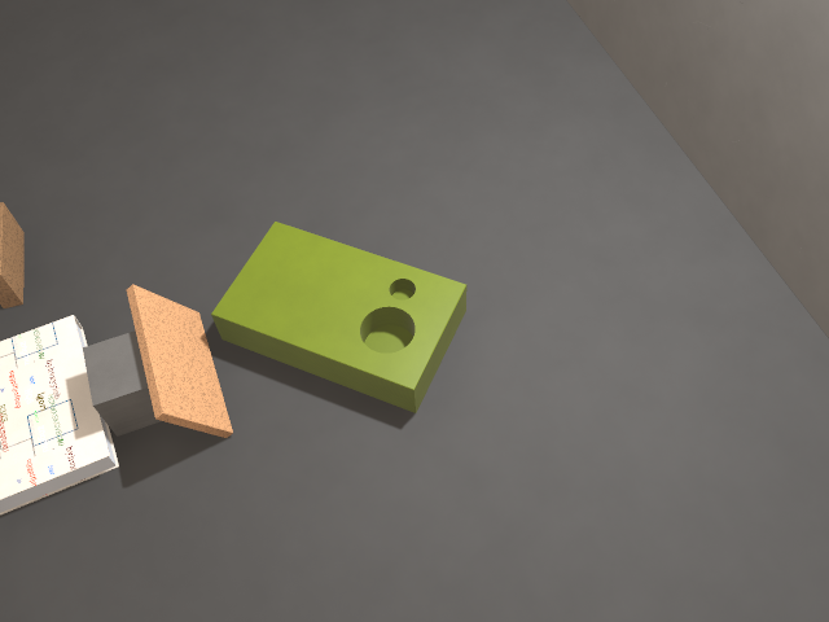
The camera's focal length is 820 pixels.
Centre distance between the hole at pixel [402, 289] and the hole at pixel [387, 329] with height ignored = 4.4cm
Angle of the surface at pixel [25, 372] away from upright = 90°
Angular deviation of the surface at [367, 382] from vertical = 0°
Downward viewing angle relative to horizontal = 56°
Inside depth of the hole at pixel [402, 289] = 1.7cm
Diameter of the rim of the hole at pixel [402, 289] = 2.4cm
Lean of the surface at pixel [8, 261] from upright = 0°
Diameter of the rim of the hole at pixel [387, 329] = 4.8cm
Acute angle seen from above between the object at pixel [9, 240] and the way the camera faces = 11°
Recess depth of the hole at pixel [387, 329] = 3.0cm
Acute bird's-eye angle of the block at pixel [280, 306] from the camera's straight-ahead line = 63°
